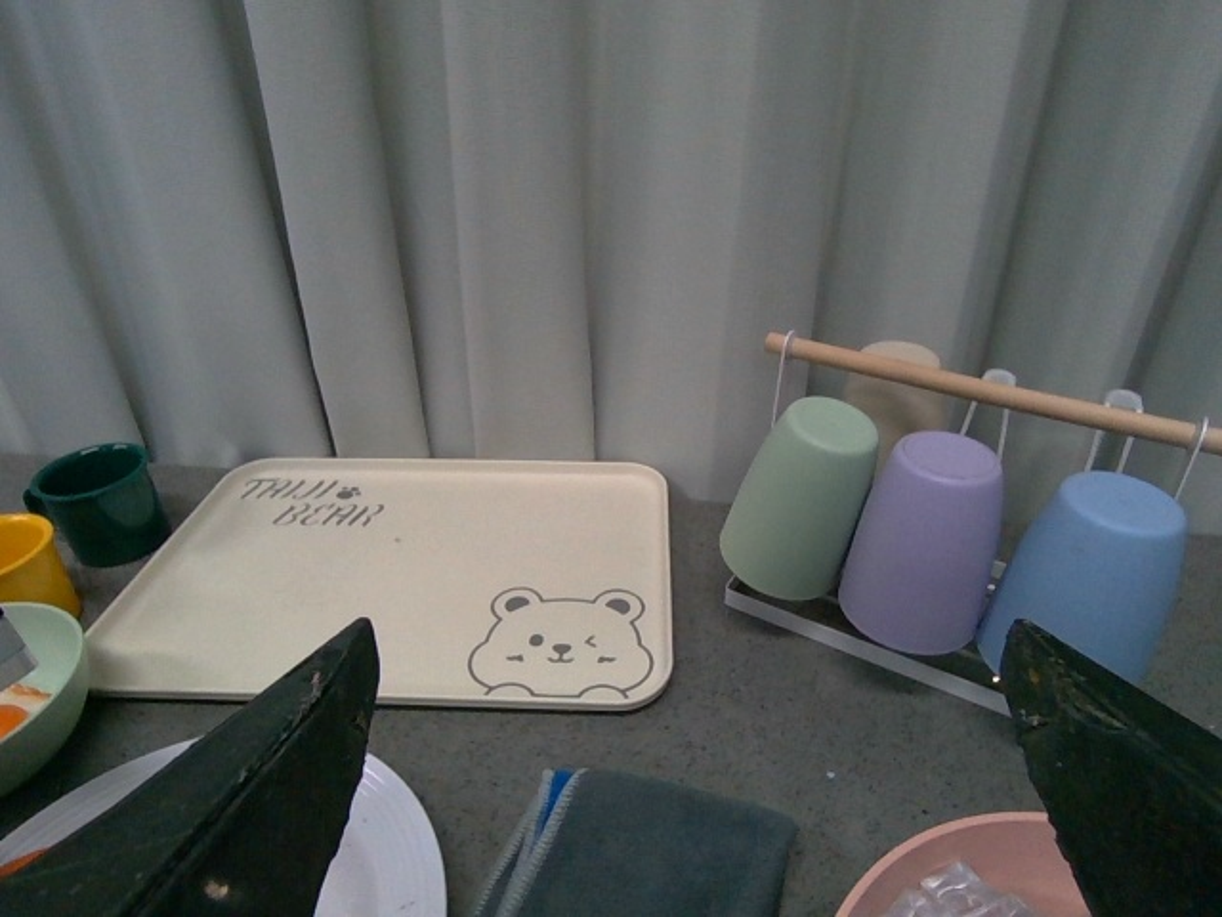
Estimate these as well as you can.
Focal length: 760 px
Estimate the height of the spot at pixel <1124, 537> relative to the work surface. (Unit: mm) 150 millimeters
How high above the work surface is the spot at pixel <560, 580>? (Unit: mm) 0 millimeters
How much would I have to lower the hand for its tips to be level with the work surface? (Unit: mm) 281 millimeters
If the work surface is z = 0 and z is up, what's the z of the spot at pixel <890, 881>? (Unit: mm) 88 millimeters
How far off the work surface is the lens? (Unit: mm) 352 millimeters
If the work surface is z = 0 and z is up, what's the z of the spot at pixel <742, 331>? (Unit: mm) 152 millimeters
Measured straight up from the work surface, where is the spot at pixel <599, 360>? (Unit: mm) 114 millimeters
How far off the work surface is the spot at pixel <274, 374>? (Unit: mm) 100 millimeters
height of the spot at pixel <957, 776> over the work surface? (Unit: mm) 0 millimeters
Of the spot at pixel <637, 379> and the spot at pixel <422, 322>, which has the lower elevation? the spot at pixel <637, 379>
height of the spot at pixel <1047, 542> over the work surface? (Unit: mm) 133 millimeters
